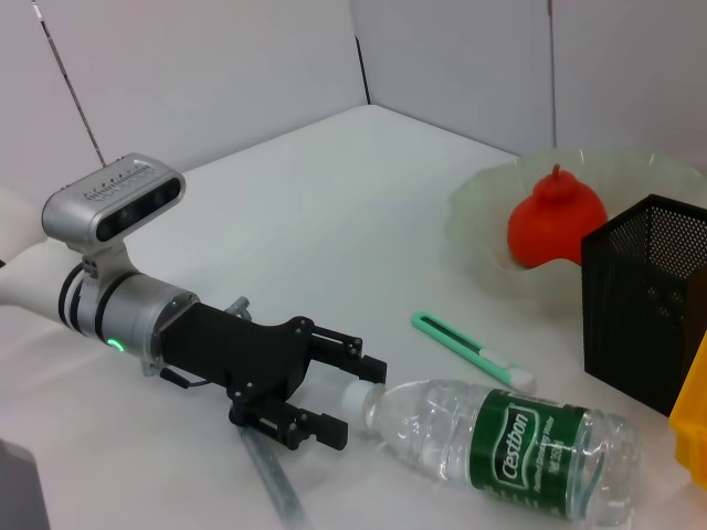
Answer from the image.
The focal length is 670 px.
What is the Euclidean distance between the spot at column 67, row 21 and the spot at column 629, row 173 (metres)? The real-world distance between the spot at column 67, row 21 and the spot at column 629, row 173 is approximately 0.651 metres.
What distance separates the spot at column 50, row 298 from the camera (metres)? The spot at column 50, row 298 lies at roughly 0.471 metres from the camera.
What's the depth of the spot at column 493, row 27 in this frame (metres)? The distance from the camera to the spot at column 493, row 27 is 0.723 metres.
The spot at column 105, row 423 or the spot at column 67, row 21, farther from camera? Given the spot at column 105, row 423 and the spot at column 67, row 21, the farther one from the lens is the spot at column 67, row 21.
The spot at column 590, row 442 is how far from the spot at column 493, row 27 (metres)? Measured in 3D, the distance from the spot at column 493, row 27 to the spot at column 590, row 442 is 0.507 metres.
Checking: how far is the spot at column 590, row 442 from my camera right now (metres)? The z-distance from the camera to the spot at column 590, row 442 is 0.357 metres.
The spot at column 241, row 229 further away than the spot at column 629, row 173? yep
